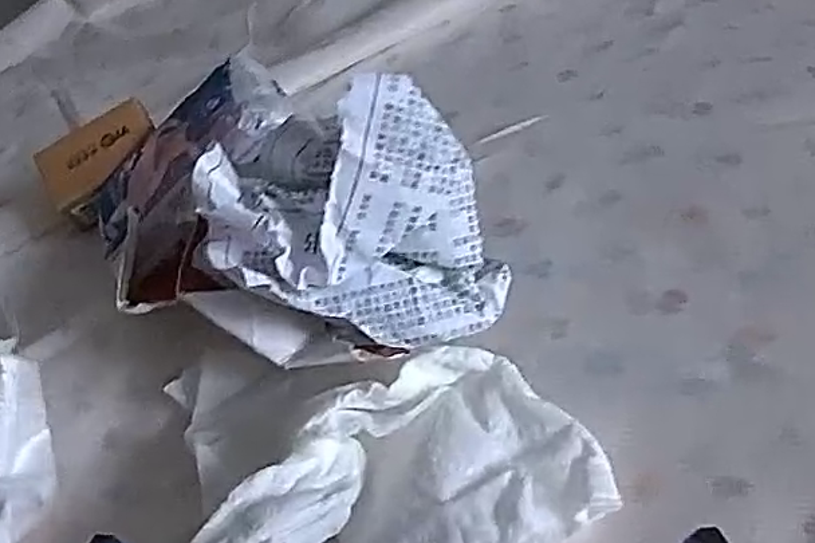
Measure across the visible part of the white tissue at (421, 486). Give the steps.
Physical size ~ 8.7 cm
Edge pixels: (201, 486), (614, 486)
Size in the image = 614 - 201 = 413 px
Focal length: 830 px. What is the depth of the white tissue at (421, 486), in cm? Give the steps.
Depth = focal length * physical size / size in the image = 830 * 8.7 / 413 = 17.5 cm
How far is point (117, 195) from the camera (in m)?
0.270
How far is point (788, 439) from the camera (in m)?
0.156
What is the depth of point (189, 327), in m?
0.241
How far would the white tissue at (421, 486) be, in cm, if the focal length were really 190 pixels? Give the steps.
Depth = focal length * physical size / size in the image = 190 * 8.7 / 413 = 4.0 cm
